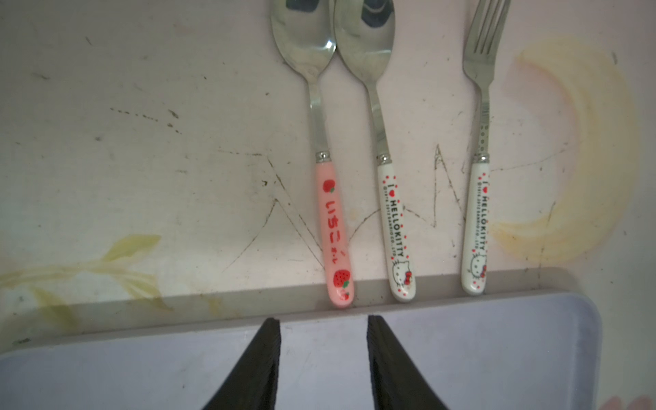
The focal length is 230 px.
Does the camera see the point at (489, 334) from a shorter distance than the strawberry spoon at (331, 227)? Nope
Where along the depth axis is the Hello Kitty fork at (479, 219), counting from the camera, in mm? Depth: 147 mm.
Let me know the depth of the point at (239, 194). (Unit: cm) I'd say 13.1 cm.
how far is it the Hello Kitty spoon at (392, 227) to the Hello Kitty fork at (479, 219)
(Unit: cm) 5.9 cm
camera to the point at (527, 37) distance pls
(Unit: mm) The point at (527, 37) sits about 151 mm away.
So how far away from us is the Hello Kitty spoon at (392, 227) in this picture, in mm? It's about 138 mm away.
